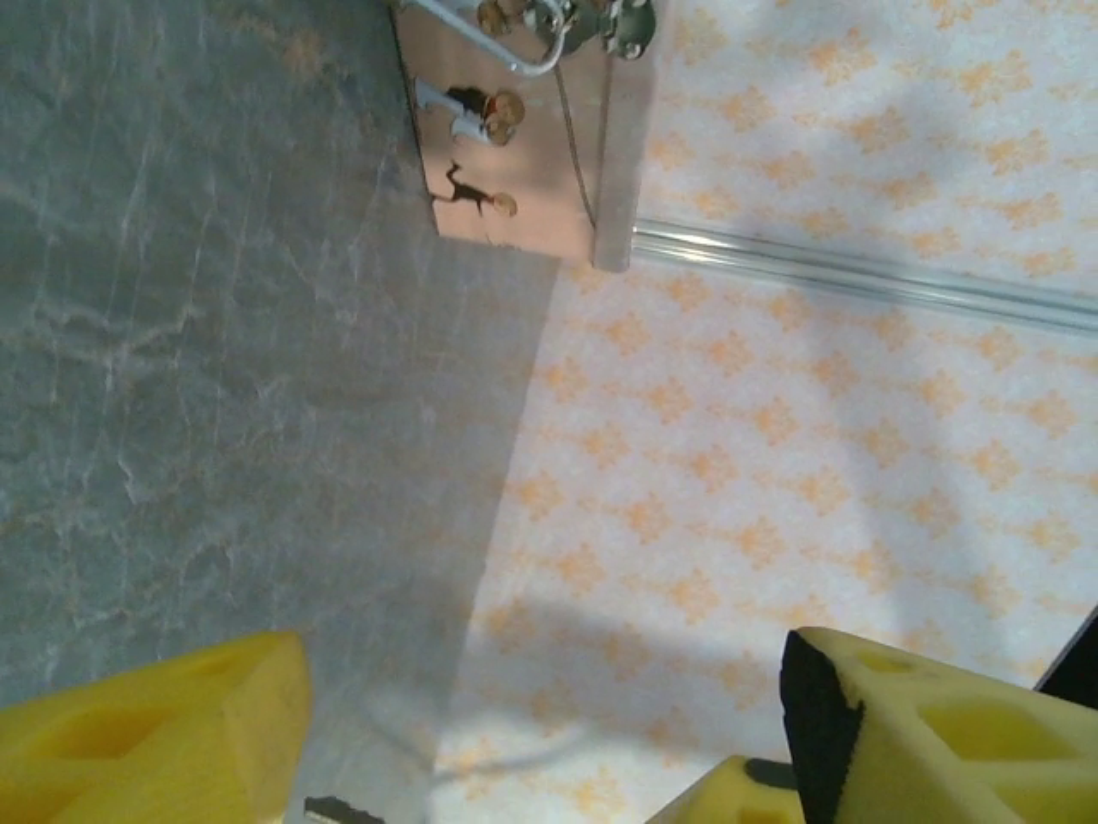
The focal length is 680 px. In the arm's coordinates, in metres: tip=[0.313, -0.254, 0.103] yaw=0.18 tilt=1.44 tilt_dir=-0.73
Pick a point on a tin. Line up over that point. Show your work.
Tin: pixel (534, 172)
Where the gripper would land: left of the image
Error right in the image ≈ 0.151 m
Error up in the image ≈ -0.126 m
Image right, in the arm's axes = (cos(yaw), sin(yaw)) = (cos(0.18), sin(0.18)) = (0.984, 0.179)
Image up, in the arm's axes = (-sin(yaw), cos(yaw)) = (-0.179, 0.984)
Move = error right · image right + error up · image up = 0.151 · (0.984, 0.179) + (-0.126) · (-0.179, 0.984) = (0.171, -0.097) m
New position = tip + move = (0.313, -0.254) + (0.171, -0.097) = (0.484, -0.351) m
Length of the move = √(0.171² + (-0.097)²) = 0.197 m
Lined up before the move (within 0.02 m)? 0.197 ≥ 0.02, so no
